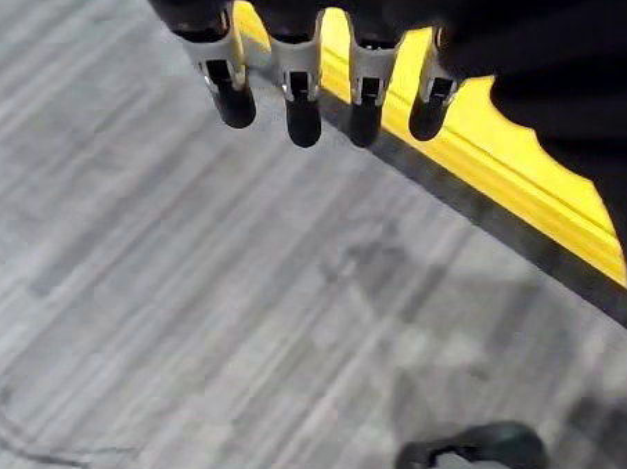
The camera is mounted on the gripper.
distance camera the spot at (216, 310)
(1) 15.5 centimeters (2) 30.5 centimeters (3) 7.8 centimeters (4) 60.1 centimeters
(4)

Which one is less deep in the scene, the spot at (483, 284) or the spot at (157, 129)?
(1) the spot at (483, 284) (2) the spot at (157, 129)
(1)

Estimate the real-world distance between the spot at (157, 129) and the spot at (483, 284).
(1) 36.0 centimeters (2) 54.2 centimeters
(2)

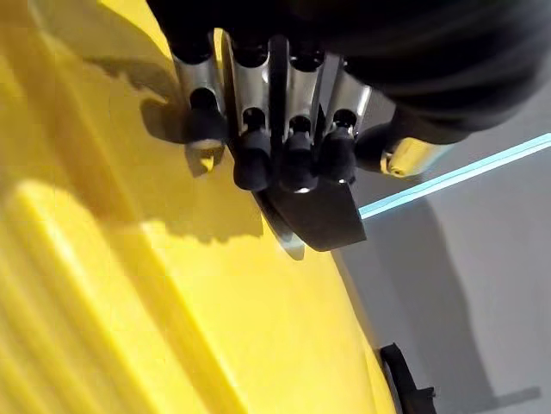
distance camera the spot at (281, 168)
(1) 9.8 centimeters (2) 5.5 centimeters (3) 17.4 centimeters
(1)

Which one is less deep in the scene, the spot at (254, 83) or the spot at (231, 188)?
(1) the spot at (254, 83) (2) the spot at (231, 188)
(1)

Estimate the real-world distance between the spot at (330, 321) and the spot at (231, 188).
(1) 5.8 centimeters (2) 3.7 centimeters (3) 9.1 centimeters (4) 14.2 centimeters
(4)

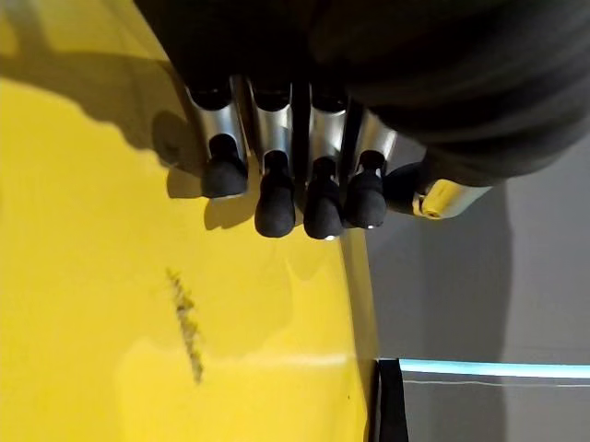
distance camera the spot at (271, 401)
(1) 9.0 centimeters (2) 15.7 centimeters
(2)

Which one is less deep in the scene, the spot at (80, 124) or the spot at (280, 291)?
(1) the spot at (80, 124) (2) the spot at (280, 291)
(1)

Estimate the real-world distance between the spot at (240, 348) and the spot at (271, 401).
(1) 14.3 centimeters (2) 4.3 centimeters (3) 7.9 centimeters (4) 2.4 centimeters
(2)

